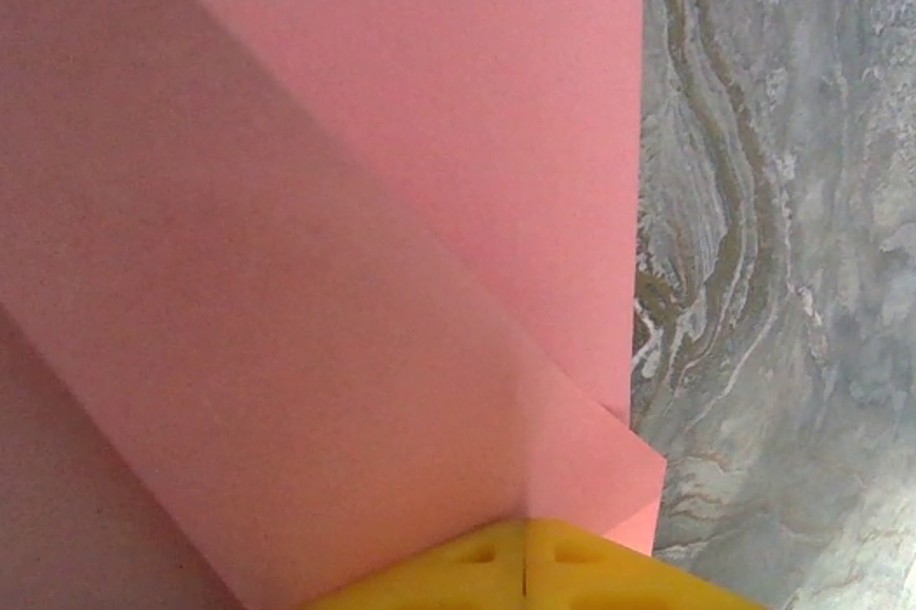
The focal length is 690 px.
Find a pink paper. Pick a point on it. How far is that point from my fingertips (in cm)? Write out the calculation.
Where the fingertips would meet: pixel (517, 558), depth ≈ 9.3 cm
Pink paper: pixel (319, 394), depth ≈ 6.4 cm
Ahead = object depth − fingertip depth = 6.4 − 9.3 = -2.9 cm
Right of the fingertips ≈ -1.9 cm
Down from the fingertips ≈ -2.6 cm
Distance = √(ahead² + right² + down²) = √((-2.9)² + (-1.9)² + (-2.6)²) = 4.3 cm
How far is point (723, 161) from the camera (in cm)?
10.2
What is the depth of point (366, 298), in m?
0.065
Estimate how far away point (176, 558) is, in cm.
6.0
